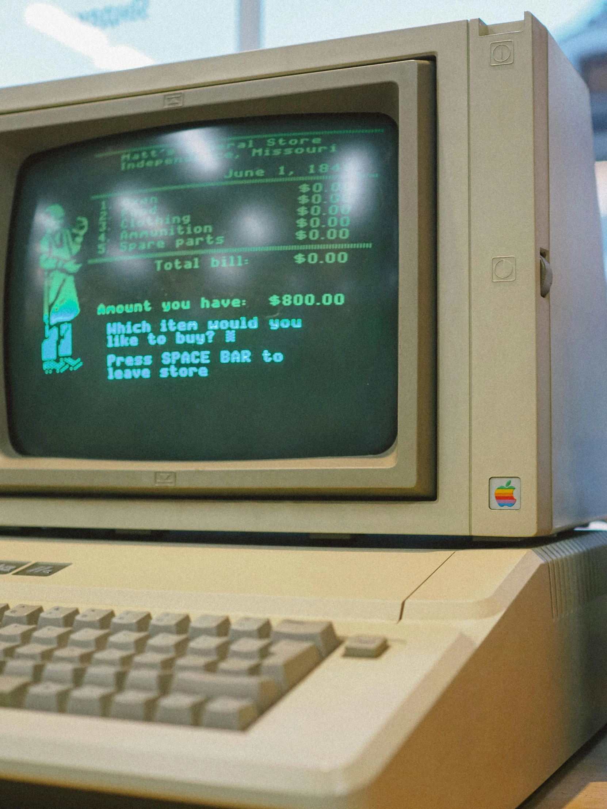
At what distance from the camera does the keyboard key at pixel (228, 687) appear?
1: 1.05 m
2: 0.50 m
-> 2
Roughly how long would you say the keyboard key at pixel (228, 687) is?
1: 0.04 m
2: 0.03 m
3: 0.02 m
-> 1
